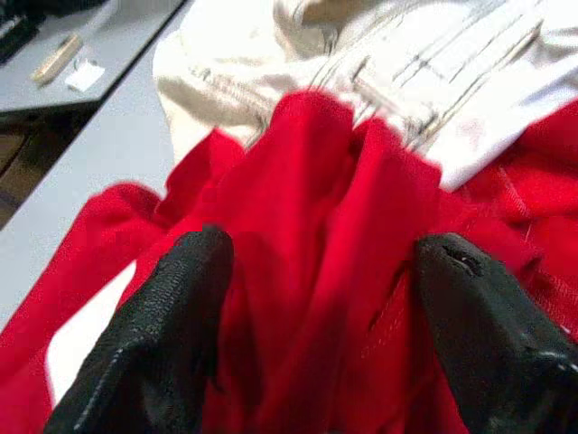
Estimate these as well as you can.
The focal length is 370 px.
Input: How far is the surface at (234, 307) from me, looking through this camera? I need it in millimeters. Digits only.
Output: 96
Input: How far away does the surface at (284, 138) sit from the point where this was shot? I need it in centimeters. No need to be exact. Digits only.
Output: 11
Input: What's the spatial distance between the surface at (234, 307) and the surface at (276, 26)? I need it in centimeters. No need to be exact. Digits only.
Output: 21
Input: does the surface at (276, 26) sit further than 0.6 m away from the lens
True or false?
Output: False.
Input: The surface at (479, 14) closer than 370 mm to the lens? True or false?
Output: True.
